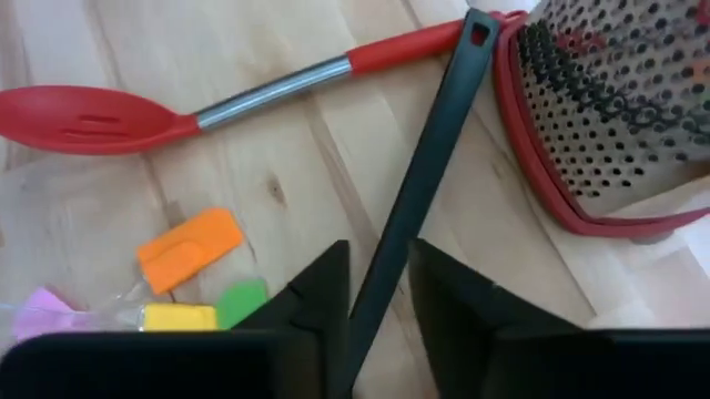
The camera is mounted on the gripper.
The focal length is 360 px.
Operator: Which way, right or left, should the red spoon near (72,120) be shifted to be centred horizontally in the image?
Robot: right
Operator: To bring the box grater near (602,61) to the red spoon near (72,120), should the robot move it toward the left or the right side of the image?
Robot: left
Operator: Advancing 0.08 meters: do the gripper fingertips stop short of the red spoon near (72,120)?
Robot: yes
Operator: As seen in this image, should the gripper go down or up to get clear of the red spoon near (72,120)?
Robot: down
